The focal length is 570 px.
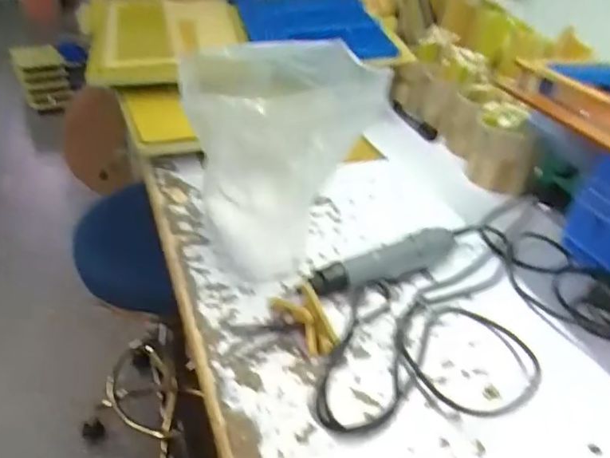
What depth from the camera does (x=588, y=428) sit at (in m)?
0.496

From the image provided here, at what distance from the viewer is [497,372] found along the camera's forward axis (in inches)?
21.32

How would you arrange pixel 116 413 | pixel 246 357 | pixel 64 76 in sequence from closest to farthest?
pixel 246 357
pixel 116 413
pixel 64 76

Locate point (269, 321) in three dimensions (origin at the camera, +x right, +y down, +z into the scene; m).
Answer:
(-0.034, 0.090, 0.557)

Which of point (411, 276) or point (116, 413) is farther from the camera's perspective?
point (116, 413)

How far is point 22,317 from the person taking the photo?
1.511 metres

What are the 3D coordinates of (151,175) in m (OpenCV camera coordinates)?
(-0.208, -0.072, 0.769)

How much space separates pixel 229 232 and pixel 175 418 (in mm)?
791

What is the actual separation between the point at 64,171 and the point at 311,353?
1958mm

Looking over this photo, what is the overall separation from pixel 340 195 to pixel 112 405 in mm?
793

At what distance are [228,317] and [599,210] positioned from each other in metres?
0.426

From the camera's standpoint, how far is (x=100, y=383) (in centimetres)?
127.1

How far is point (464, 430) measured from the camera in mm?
483

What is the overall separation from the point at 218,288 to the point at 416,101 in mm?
590

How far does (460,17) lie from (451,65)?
9.84 inches

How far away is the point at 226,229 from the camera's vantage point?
2.172 feet

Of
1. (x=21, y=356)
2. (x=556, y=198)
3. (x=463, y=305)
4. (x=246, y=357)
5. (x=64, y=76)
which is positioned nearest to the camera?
(x=246, y=357)

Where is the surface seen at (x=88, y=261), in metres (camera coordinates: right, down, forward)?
(-0.411, 0.061, 1.067)

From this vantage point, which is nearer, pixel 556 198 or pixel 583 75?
pixel 583 75

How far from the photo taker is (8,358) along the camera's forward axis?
1390 millimetres

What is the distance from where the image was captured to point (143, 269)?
1.026 meters

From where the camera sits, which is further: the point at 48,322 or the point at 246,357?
the point at 48,322

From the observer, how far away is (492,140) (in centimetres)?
83.1
